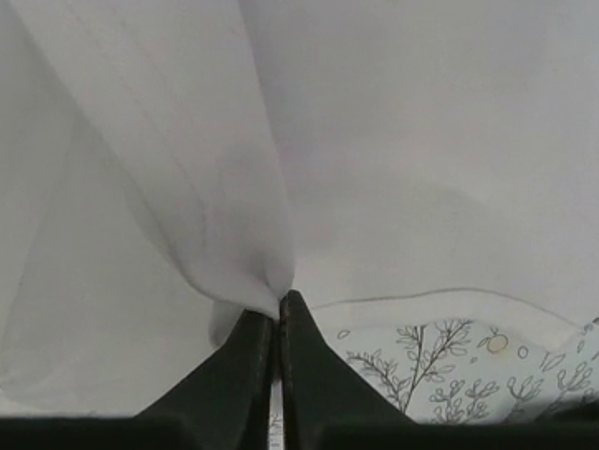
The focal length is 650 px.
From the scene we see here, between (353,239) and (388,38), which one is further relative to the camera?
(353,239)

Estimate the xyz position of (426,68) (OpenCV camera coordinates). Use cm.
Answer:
(4.1, -5.0, 20.9)

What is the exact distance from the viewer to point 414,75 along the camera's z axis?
209 millimetres

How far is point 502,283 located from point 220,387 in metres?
0.193

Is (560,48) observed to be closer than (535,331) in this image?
Yes

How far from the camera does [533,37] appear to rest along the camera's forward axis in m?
0.210

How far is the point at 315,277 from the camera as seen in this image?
0.239m

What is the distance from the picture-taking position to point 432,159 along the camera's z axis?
224mm

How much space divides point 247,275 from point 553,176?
142mm

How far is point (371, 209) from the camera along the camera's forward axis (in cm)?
22.9

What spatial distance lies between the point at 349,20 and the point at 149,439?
0.180m

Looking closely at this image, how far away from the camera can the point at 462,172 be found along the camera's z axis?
0.229 meters

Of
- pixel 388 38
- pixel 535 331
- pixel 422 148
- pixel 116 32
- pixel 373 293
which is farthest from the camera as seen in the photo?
pixel 535 331

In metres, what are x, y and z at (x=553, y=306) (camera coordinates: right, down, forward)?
(0.103, 0.033, 0.267)

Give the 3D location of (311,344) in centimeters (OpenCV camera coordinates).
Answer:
(0.2, 1.9, 10.2)

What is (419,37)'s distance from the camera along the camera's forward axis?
203 millimetres

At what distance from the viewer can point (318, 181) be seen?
8.69 inches

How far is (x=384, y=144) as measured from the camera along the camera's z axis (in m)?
0.219

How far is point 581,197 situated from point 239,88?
0.466 ft

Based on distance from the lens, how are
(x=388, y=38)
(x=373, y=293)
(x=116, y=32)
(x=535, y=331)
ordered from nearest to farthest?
(x=116, y=32), (x=388, y=38), (x=373, y=293), (x=535, y=331)

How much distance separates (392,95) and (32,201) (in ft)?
0.391

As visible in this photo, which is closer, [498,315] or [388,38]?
[388,38]

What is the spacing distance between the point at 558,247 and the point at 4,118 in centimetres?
20.1
